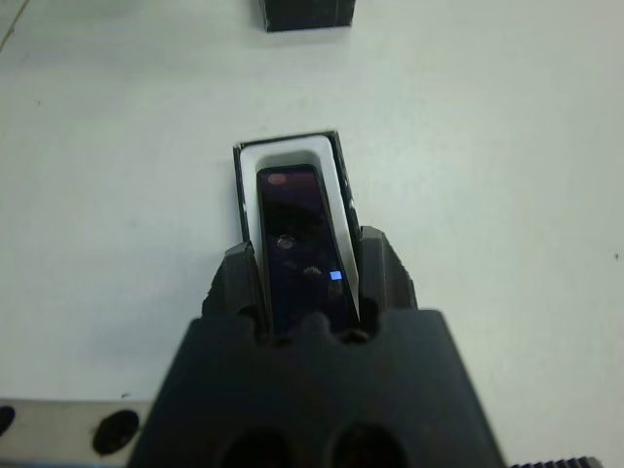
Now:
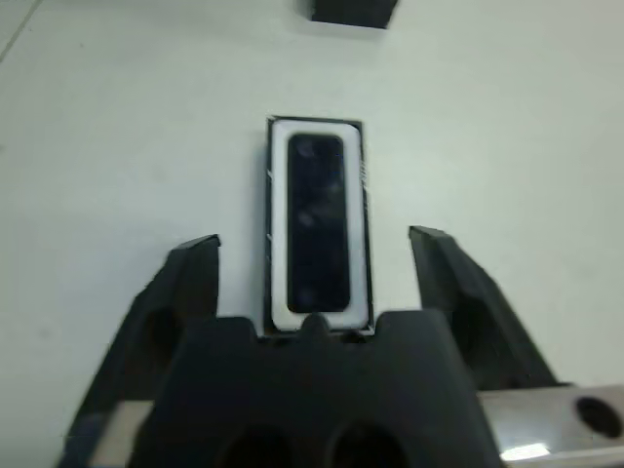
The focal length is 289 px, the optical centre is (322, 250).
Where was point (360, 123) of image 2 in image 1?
[332, 132]
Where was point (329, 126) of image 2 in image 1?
[299, 142]
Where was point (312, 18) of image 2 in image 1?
[268, 29]
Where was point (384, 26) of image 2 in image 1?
[347, 23]
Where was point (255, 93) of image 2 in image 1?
[220, 118]
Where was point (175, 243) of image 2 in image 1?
[156, 290]
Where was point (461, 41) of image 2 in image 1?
[429, 25]
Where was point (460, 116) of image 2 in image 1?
[440, 105]
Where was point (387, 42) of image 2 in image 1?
[351, 41]
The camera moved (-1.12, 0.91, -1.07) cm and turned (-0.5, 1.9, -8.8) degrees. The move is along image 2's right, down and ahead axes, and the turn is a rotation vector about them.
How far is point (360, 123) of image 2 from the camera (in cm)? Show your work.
Same point in image 1: (332, 132)
Lens distortion: small
Corrected for the turn = (332, 132) rotated by (0.5, -1.9, 8.8) degrees = (341, 131)
Disparity in x = 341 - 360 = -19 px
Pixels from centre = 341 - 322 = 19 px
Depth = (focal length · move right - pixels from centre · move ahead) / disparity = (289 · (-1.12) - 19 · (-1.07)) / (-19) = (-323.68 - (-20.33)) / (-19) = -303.35 / (-19) = 16.0 cm
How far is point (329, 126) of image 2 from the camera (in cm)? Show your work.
Same point in image 1: (299, 142)
Lens distortion: small
Corrected for the turn = (299, 142) rotated by (0.5, -1.9, 8.8) degrees = (306, 136)
Disparity in x = 306 - 329 = -23 px
Pixels from centre = 306 - 322 = -16 px
Depth = (focal length · move right - pixels from centre · move ahead) / disparity = (289 · (-1.12) - (-16) · (-1.07)) / (-23) = (-323.68 - 17.12) / (-23) = -340.8 / (-23) = 14.8 cm
